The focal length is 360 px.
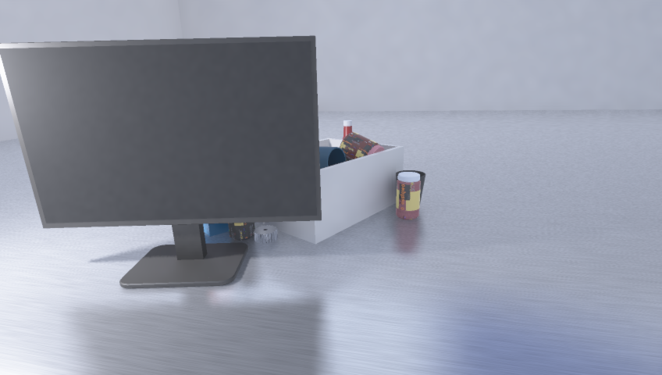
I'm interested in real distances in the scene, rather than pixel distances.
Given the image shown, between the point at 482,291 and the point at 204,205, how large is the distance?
54.3 cm

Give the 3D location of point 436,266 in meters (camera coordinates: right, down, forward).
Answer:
(0.213, 0.160, 0.716)

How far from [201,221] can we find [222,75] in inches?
11.35

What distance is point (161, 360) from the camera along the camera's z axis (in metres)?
0.490

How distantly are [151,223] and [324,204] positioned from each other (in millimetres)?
366

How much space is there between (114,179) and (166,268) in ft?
0.659

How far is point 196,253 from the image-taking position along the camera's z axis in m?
0.745

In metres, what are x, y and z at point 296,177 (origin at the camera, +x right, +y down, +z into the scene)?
(-0.068, -0.019, 0.691)

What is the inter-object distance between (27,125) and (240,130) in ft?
1.275

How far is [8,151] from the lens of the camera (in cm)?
214.3

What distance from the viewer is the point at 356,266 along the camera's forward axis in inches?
28.48

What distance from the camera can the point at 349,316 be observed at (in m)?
0.571

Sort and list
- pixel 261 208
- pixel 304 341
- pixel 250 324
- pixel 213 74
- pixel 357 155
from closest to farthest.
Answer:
pixel 304 341
pixel 250 324
pixel 213 74
pixel 261 208
pixel 357 155

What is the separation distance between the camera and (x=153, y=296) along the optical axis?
63.9cm

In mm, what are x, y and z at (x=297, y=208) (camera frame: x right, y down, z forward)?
(-68, 43, 710)

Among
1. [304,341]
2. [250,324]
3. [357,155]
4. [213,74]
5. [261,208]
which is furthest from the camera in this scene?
[357,155]

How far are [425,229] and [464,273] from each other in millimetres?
215

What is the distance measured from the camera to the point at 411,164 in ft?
5.178

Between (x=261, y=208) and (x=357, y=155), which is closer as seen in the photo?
(x=261, y=208)

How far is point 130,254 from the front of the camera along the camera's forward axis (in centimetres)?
80.1

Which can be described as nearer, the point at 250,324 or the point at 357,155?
the point at 250,324

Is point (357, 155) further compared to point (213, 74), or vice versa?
point (357, 155)

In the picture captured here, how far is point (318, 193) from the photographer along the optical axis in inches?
27.62
